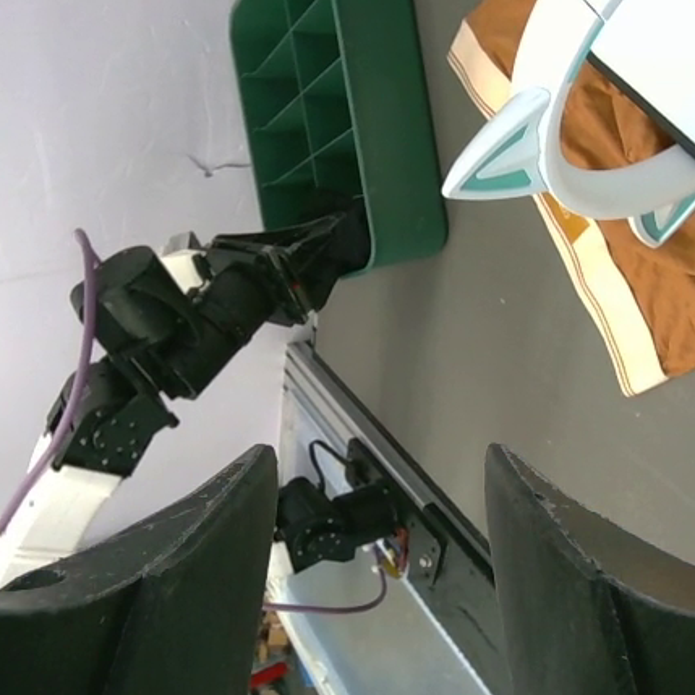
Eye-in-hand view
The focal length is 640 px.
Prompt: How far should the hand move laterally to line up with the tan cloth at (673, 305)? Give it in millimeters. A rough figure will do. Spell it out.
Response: Right one hundred seventy-three millimetres

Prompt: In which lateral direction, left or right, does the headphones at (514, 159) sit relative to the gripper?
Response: Right

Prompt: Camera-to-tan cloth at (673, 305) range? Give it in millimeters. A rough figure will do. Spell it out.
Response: Three hundred eighty-five millimetres

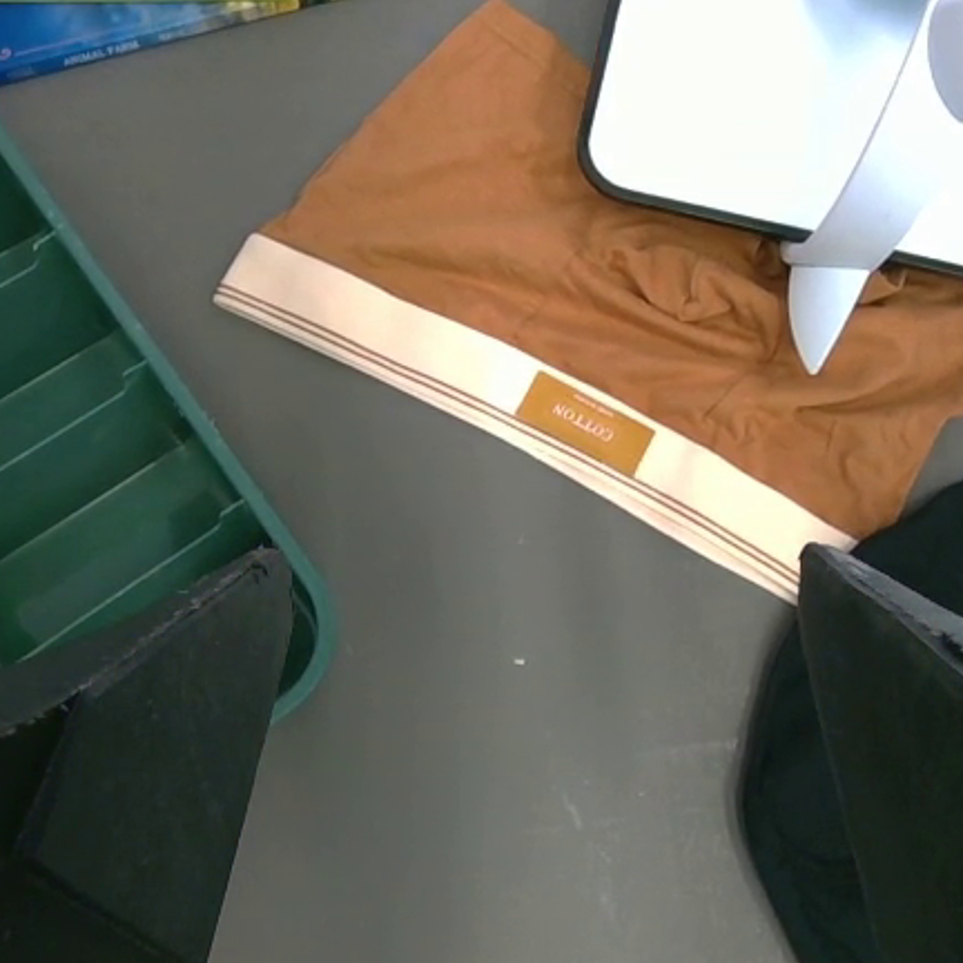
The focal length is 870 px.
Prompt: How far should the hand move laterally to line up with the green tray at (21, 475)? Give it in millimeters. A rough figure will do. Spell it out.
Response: Left one hundred eighty-three millimetres

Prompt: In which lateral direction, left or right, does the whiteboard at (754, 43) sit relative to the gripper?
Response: Right

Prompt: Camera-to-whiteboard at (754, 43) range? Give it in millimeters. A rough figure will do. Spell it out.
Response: Three hundred eighty-four millimetres

